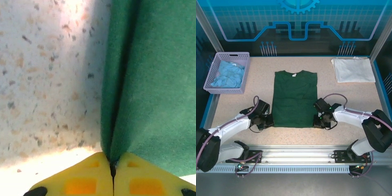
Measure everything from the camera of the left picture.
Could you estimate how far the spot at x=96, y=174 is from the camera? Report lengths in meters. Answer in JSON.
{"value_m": 0.072}

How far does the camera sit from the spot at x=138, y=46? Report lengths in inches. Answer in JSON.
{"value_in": 3.7}

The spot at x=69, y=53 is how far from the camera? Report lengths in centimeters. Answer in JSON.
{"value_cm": 8.7}

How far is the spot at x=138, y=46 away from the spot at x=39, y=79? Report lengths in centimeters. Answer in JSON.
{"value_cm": 4.6}

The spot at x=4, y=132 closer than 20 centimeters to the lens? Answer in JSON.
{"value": true}

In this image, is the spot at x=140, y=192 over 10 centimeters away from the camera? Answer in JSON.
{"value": false}

